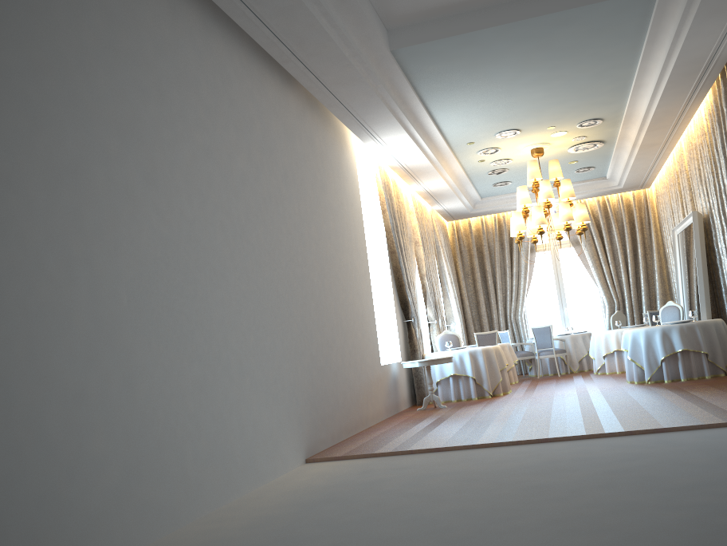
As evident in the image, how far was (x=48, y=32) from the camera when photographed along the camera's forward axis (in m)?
4.16

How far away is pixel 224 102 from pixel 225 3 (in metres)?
0.86

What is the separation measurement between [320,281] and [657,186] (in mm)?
11123

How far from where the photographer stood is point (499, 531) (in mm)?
3699

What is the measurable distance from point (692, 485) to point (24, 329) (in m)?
3.82

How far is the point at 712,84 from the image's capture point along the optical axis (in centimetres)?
972

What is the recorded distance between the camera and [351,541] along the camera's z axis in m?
3.86

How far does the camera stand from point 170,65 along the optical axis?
18.2ft

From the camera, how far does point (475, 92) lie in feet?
31.7

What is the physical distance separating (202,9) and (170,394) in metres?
3.46

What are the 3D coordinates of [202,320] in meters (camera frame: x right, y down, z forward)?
(-1.24, 0.36, 5.45)

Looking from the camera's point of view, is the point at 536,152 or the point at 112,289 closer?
the point at 112,289

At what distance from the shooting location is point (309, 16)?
6.44 m

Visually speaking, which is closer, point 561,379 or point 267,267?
point 267,267

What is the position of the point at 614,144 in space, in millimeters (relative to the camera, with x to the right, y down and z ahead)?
(4797, -2449, 13429)

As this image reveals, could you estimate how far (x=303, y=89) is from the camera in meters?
8.77

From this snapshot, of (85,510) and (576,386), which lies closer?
(85,510)

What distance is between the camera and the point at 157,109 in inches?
207

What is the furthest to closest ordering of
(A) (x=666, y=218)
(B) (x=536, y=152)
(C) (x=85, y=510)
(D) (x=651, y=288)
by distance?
(D) (x=651, y=288)
(A) (x=666, y=218)
(B) (x=536, y=152)
(C) (x=85, y=510)

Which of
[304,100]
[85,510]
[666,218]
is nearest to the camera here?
[85,510]

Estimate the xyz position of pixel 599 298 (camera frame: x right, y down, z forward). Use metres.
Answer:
(5.85, 0.62, 17.44)

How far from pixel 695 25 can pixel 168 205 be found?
6.07 m

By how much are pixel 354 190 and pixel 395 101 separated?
67.2 inches
